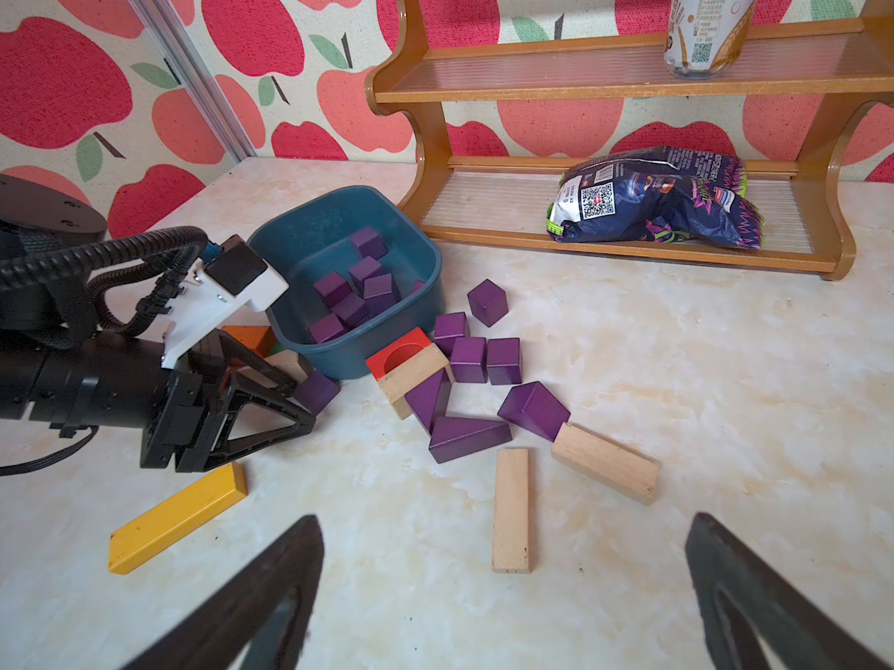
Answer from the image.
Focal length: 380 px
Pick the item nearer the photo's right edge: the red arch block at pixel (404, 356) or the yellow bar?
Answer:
the red arch block
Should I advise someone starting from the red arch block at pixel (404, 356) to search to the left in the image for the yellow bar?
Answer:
yes
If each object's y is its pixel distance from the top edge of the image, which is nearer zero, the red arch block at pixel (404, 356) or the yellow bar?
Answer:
the red arch block
